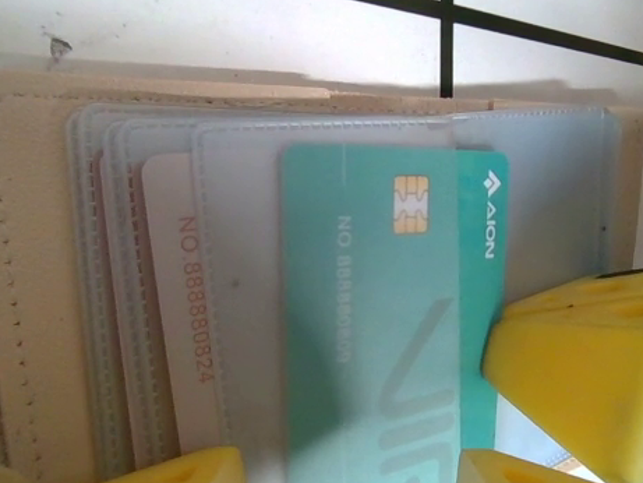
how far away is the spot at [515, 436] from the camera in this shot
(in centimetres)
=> Maybe 13.4 centimetres.
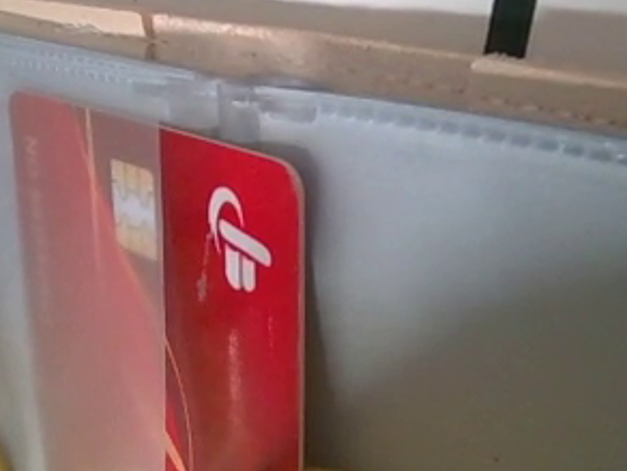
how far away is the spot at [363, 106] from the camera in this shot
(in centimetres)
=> Maybe 7.6 centimetres.
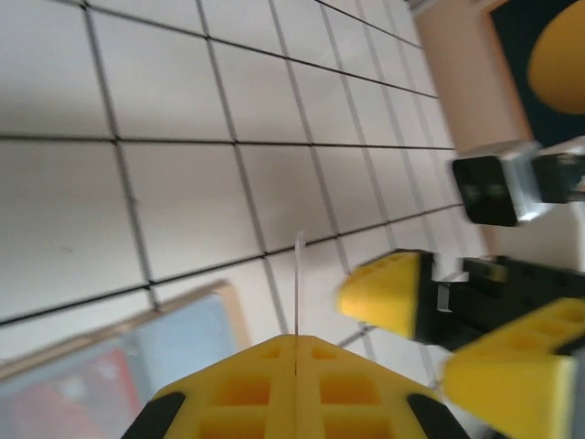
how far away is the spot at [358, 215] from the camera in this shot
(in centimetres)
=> Maybe 40.8 centimetres.
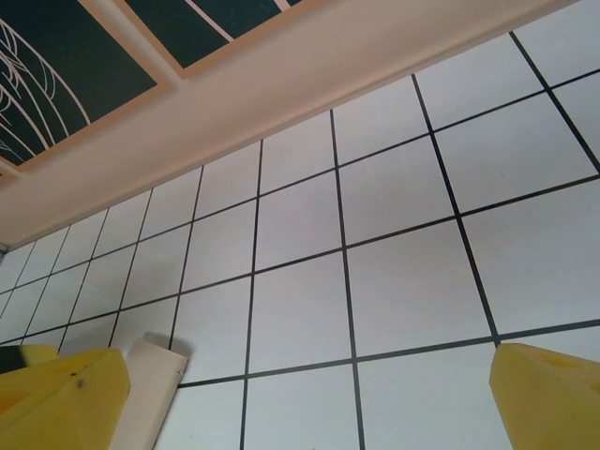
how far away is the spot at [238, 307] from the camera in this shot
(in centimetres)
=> Maybe 36.2 centimetres.
